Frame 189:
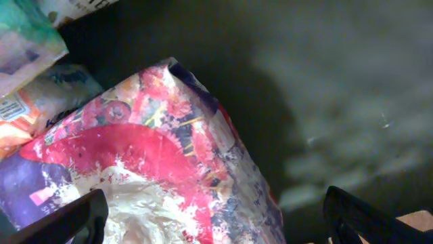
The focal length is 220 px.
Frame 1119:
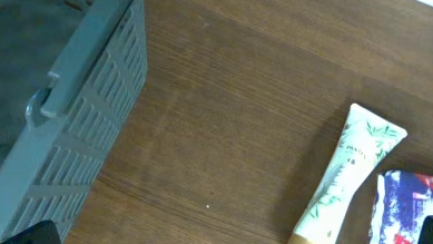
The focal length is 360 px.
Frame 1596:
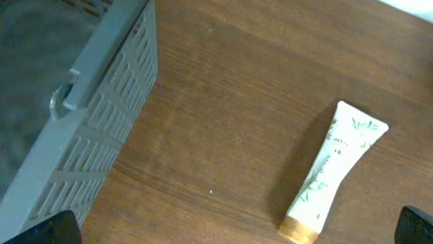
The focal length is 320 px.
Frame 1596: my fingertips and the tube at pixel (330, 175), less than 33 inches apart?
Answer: Yes.
